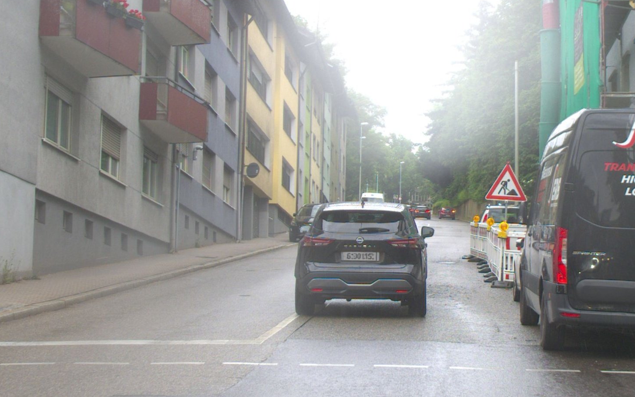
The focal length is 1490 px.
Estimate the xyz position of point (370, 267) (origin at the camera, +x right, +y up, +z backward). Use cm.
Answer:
(70, -91, -1973)

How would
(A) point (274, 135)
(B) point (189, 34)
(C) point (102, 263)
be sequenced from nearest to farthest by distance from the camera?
(C) point (102, 263) < (B) point (189, 34) < (A) point (274, 135)

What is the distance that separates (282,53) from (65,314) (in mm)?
45943

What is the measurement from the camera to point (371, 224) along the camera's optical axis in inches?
774

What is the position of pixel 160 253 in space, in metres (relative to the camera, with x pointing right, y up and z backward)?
(-4.14, -1.45, -39.38)

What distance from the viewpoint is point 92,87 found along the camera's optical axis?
103ft

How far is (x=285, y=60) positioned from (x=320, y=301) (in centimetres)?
4890

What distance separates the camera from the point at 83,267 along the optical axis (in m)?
31.2

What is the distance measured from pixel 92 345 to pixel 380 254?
16.1 feet

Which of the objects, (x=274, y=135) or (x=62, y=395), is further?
(x=274, y=135)

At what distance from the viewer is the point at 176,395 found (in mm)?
11713

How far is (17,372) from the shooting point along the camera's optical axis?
538 inches

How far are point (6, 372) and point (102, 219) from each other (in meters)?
19.5

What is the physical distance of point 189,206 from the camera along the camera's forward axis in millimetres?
42820

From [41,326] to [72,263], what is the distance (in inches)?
438

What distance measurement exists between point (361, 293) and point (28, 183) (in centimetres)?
930

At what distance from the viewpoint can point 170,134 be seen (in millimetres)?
40424

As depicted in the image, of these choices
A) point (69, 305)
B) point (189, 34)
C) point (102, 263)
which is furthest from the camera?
point (189, 34)

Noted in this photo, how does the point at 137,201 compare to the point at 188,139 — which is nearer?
the point at 137,201

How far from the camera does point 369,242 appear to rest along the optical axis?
19654 mm

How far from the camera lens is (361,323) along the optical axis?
19544 mm

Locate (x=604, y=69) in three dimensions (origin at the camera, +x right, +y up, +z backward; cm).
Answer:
(642, 286, -3329)

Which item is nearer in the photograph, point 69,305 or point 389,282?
point 389,282
